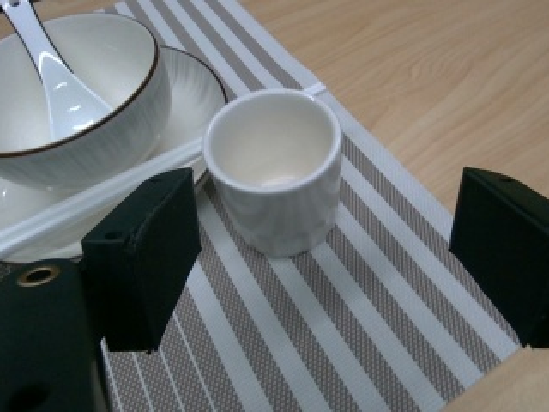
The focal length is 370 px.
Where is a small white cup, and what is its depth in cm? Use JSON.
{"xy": [271, 141], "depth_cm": 20.4}
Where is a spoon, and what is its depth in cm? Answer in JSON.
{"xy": [78, 107], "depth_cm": 22.8}
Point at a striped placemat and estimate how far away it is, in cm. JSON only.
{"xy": [355, 327], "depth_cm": 18.8}
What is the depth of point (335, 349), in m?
0.183
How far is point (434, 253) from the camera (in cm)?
20.7
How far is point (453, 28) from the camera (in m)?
0.319
